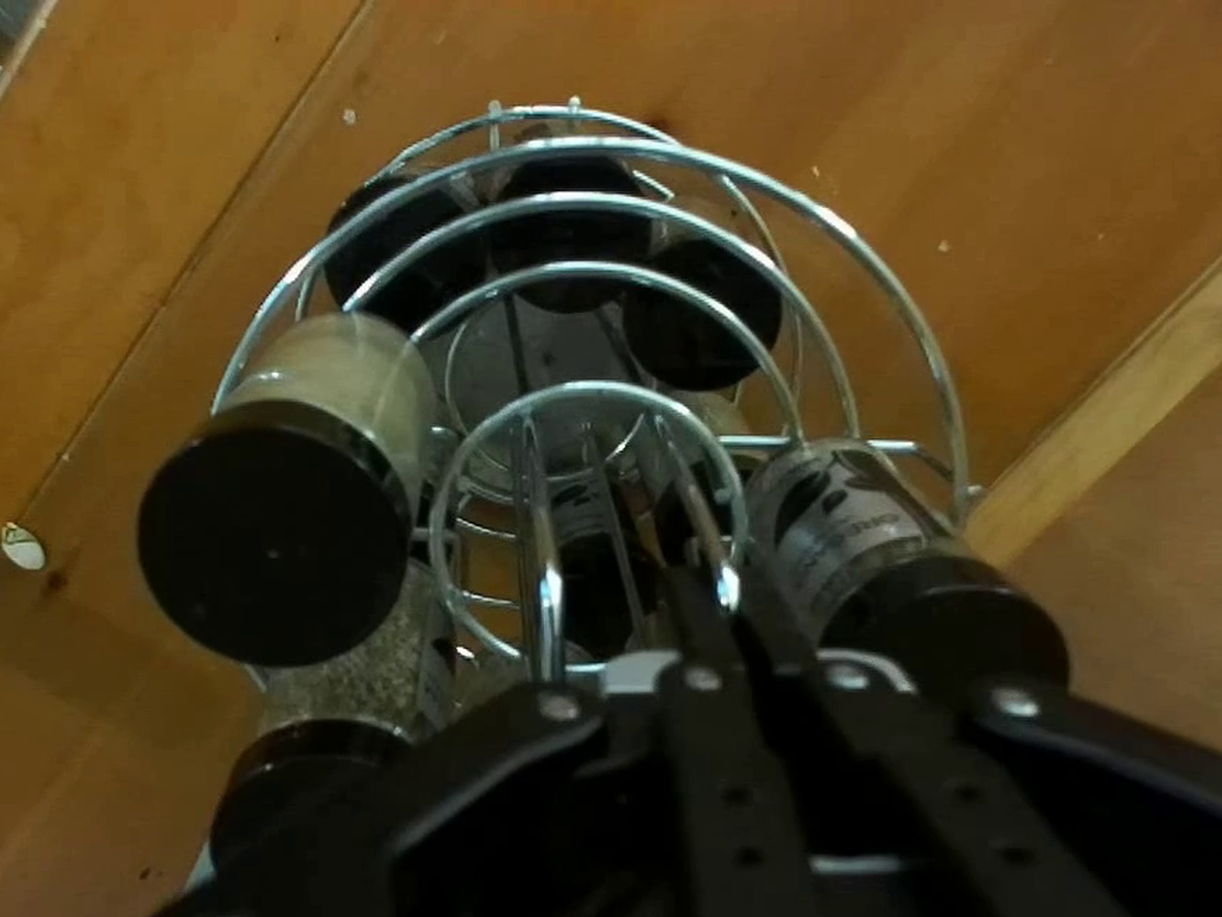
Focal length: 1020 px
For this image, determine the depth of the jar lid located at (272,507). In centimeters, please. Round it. ~18 cm
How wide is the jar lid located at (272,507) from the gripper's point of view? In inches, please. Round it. ~2 in
